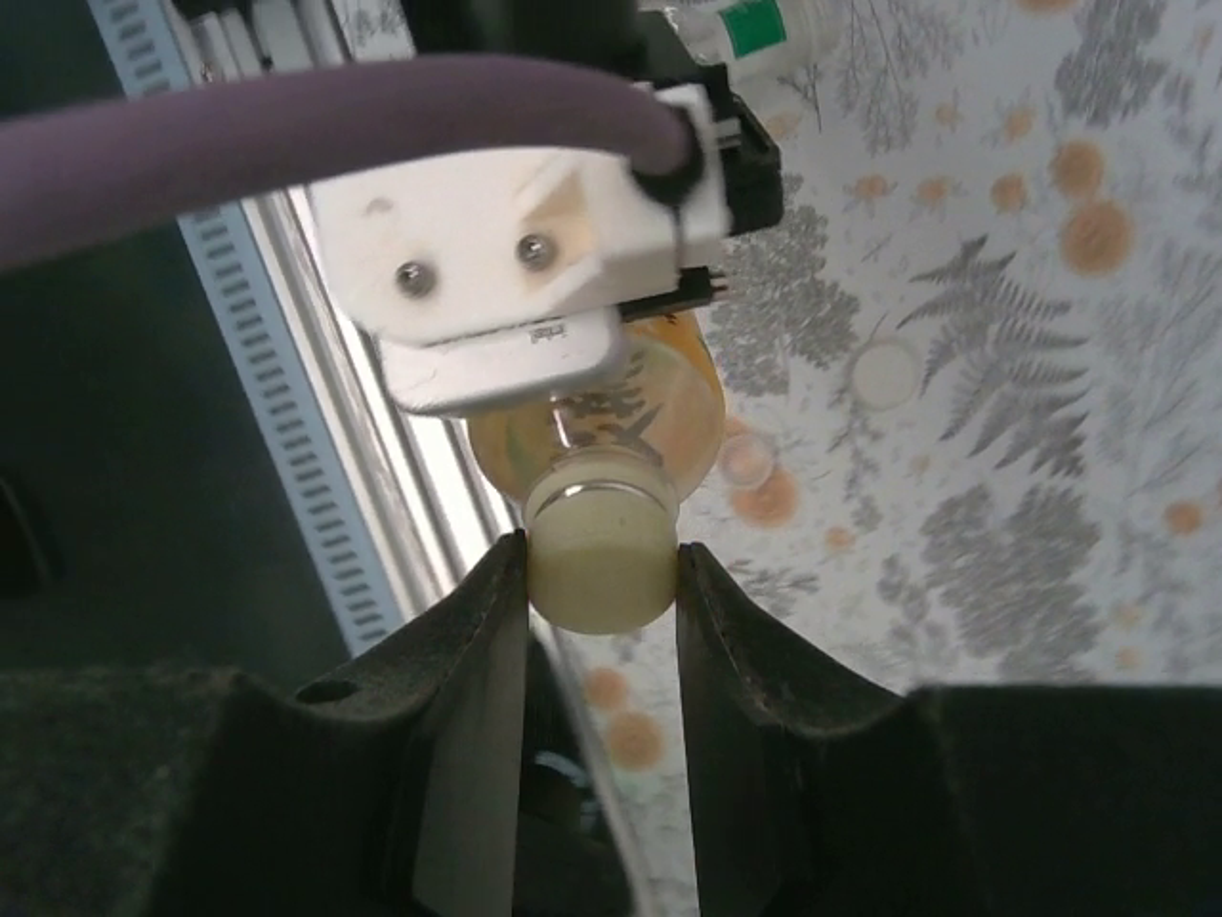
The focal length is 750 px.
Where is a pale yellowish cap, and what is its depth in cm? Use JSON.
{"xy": [600, 514], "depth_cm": 13.7}
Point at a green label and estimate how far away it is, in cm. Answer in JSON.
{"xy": [760, 37], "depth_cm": 37.0}
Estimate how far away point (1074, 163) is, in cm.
42.1
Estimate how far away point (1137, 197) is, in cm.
42.2
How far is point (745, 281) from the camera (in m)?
0.439
